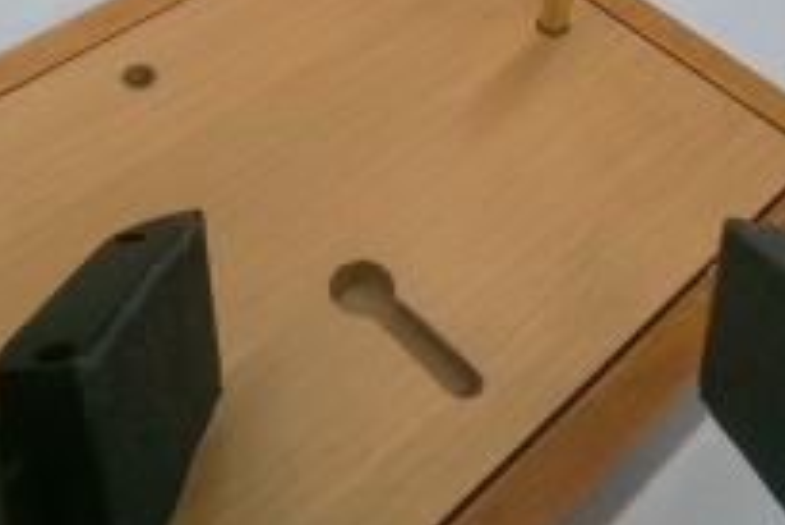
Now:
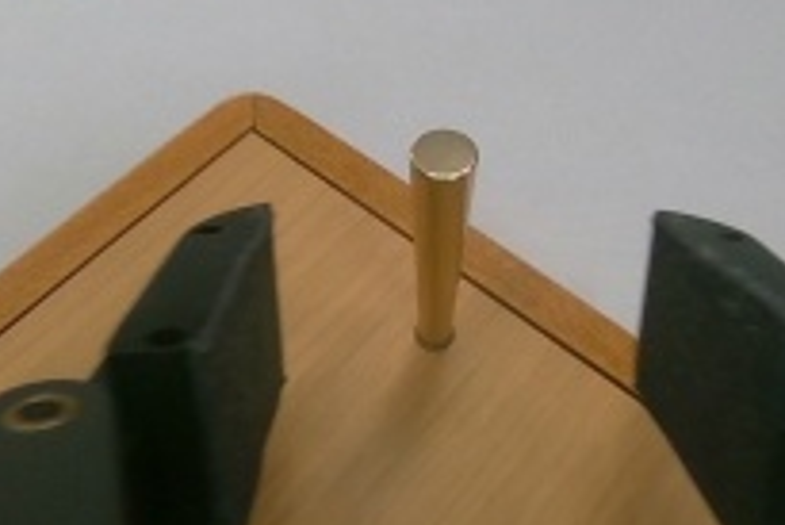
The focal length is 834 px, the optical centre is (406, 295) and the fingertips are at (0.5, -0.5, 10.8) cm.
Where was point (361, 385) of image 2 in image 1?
[491, 50]
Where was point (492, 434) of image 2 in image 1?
[592, 90]
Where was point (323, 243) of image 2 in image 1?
out of view
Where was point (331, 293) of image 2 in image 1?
out of view
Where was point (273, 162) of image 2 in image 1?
out of view
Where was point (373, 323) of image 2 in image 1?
[502, 13]
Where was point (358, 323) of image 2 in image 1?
[489, 12]
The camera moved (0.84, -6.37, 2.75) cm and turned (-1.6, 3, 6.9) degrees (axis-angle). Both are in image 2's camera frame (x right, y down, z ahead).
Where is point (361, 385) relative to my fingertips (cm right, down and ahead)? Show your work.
Match in image 1: (491, 50)
Lens distortion: small
Without the rotation = (491, 50) rotated by (1.6, -3, -6.9) degrees = (416, 19)
Parallax in y = 19 - 385 = -366 px
Pixels from centre = 19 - 295 = -276 px
Depth = (focal length * move down - pixels from centre * move ahead) / parallax = (834 * (-6.37) - (-276) * 2.75) / (-366) = (-5312.58 - (-759)) / (-366) = -4553.58 / (-366) = 12.4 cm
Right of the camera = (x - centre x) * depth / focal length = (361 - 406) * 12.4 / 834 = -0.7 cm
Down from the camera = (y - centre y) * depth / focal length = (385 - 295) * 12.4 / 834 = 1.3 cm
Offset = (right, down, depth) - fingertips = (-0.7, 1.3, 12.4) - (0.5, -0.5, 10.8) = (-1.2, 1.8, 1.6) cm
Would closing now pinch that exact spot? no
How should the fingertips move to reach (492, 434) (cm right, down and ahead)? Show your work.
Match in image 1: (592, 90)
Lens distortion: small
Without the rotation = (592, 90) rotated by (1.6, -3, -6.9) degrees = (521, 49)
Parallax in y = 49 - 434 = -385 px
Pixels from centre = 49 - 295 = -246 px
Depth = (focal length * move down - pixels from centre * move ahead) / parallax = (834 * (-6.37) - (-246) * 2.75) / (-385) = (-5312.58 - (-676.5)) / (-385) = -4636.08 / (-385) = 12.0 cm
Right of the camera = (x - centre x) * depth / focal length = (492 - 406) * 12.0 / 834 = 1.2 cm
Down from the camera = (y - centre y) * depth / focal length = (434 - 295) * 12.0 / 834 = 2.0 cm
Offset = (right, down, depth) - fingertips = (1.2, 2.0, 12.0) - (0.5, -0.5, 10.8) = (0.7, 2.5, 1.2) cm
Would closing now pinch that exact spot? no
